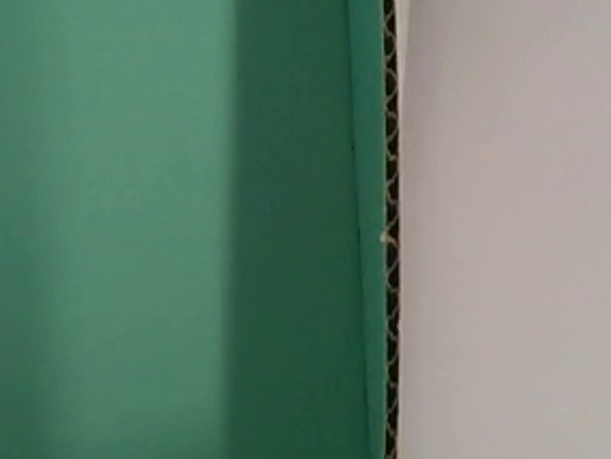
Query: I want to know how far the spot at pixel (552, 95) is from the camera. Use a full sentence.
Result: Relative to the camera, the spot at pixel (552, 95) sits at a depth of 41.9 cm.
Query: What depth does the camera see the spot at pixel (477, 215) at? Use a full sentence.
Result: By my estimate, the spot at pixel (477, 215) is 43.6 cm from the camera.
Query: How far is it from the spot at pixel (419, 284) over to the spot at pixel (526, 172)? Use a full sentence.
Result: The real-world distance between the spot at pixel (419, 284) and the spot at pixel (526, 172) is approximately 8.2 cm.
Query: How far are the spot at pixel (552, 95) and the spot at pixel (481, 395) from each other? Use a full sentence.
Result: Between the spot at pixel (552, 95) and the spot at pixel (481, 395), the distance is 16.0 cm.
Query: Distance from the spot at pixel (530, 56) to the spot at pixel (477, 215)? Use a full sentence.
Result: The distance separating the spot at pixel (477, 215) and the spot at pixel (530, 56) is roughly 8.7 cm.
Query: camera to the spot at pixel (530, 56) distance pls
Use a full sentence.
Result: The camera's distance to the spot at pixel (530, 56) comes out to 42.4 cm.
